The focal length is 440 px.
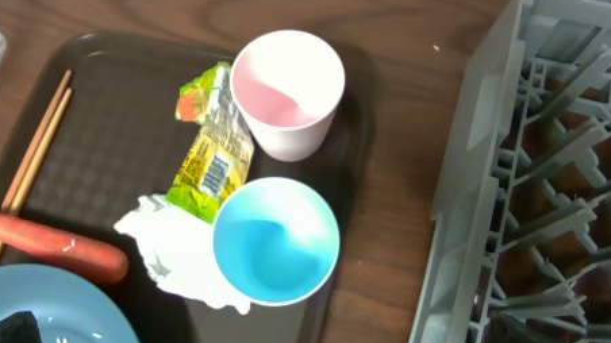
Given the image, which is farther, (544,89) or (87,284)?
(544,89)

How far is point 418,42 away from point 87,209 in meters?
0.32

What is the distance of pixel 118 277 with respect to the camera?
1.021 ft

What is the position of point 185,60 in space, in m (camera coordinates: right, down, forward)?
(-0.111, -0.103, 0.402)

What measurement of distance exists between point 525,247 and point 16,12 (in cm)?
51.4

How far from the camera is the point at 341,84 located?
28.4 cm

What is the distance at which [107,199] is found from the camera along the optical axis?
352 millimetres

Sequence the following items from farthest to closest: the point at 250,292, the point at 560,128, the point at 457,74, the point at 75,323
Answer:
the point at 457,74 > the point at 560,128 > the point at 75,323 > the point at 250,292

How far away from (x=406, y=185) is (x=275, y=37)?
15.4 cm

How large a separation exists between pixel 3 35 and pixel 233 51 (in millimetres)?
230

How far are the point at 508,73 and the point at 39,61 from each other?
40.4 cm

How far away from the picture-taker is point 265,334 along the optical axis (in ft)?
1.03

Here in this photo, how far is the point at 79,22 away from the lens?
423 millimetres

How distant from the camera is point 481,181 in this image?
0.838ft

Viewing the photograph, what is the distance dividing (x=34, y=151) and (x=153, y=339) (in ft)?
0.64

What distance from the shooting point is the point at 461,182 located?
11.57 inches

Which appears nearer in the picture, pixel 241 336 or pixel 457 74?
pixel 241 336

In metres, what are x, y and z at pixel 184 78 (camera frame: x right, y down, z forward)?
(-0.110, -0.084, 0.394)

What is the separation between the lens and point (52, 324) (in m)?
0.31

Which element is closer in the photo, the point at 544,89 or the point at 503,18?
the point at 503,18

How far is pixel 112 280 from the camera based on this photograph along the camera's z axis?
0.31 metres

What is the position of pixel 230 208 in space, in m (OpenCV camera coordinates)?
(-0.047, 0.023, 0.268)

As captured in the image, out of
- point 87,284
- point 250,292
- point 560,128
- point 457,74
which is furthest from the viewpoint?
point 457,74
